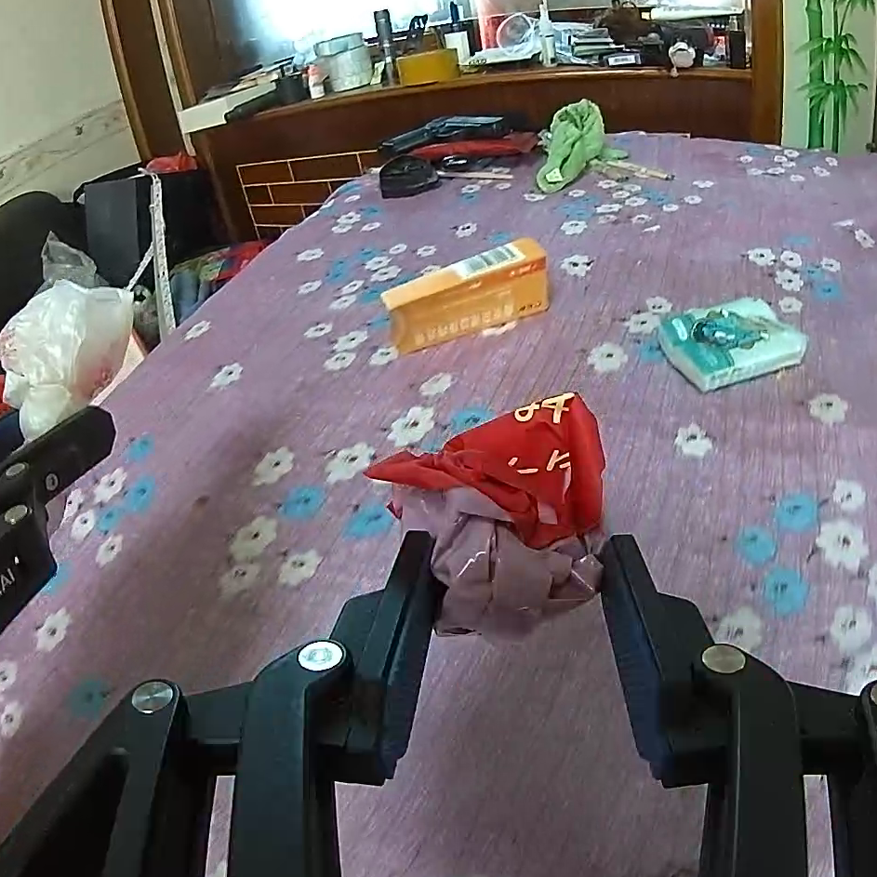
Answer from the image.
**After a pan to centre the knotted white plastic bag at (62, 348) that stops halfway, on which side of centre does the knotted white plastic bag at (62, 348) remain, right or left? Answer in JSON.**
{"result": "left"}

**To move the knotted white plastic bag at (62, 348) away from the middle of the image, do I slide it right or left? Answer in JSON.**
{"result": "left"}

